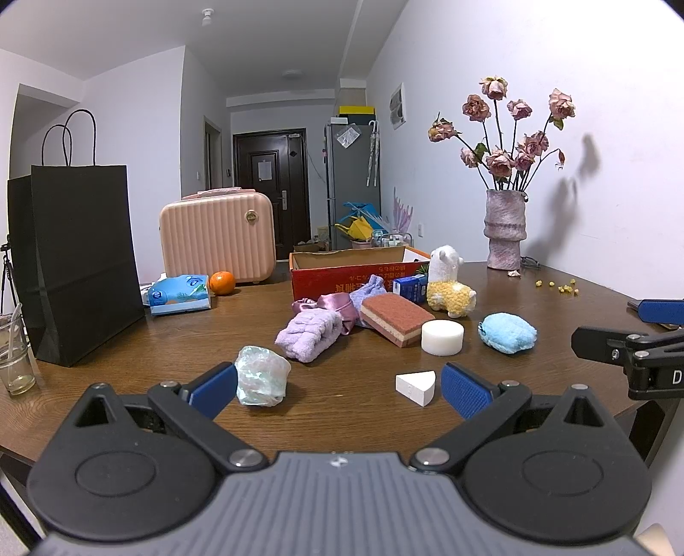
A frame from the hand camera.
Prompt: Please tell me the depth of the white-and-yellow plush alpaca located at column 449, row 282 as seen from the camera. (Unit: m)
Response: 0.548

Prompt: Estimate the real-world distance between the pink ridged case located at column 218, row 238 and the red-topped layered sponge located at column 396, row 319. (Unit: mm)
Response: 526

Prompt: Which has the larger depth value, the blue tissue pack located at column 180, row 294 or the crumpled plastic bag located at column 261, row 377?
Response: blue tissue pack

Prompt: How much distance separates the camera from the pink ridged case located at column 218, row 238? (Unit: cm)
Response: 76.3

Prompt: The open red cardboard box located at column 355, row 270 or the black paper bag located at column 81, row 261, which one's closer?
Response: black paper bag

